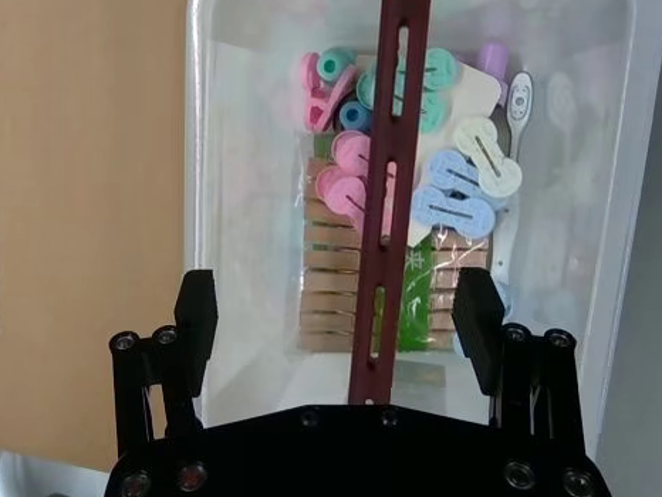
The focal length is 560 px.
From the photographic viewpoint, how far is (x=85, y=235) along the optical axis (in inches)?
19.44

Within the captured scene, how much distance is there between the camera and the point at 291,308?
1.274ft

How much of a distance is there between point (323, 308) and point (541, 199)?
0.16 m

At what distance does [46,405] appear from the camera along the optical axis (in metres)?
0.55

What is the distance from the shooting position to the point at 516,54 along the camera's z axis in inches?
13.77

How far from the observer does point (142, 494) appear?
0.11 meters

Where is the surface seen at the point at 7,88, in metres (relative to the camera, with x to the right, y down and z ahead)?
(-0.286, -0.142, 0.470)

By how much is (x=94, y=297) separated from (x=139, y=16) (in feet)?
0.83

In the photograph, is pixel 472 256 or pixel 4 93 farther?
pixel 4 93

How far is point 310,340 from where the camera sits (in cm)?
38.8

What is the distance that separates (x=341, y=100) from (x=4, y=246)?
14.37 inches

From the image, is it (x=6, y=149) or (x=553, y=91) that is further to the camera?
(x=6, y=149)

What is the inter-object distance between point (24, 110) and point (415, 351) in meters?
0.39

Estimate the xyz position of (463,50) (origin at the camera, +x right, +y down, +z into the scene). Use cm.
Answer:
(8.3, -12.5, 35.2)

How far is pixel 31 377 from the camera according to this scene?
1.778ft

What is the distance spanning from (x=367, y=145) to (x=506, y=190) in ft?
0.28

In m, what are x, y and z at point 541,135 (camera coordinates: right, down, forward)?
(0.132, -0.071, 0.354)

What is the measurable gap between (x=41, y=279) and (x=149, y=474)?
46.9 cm

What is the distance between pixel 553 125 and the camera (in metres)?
0.35

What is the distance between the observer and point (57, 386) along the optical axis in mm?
539

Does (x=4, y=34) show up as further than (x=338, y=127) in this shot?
Yes
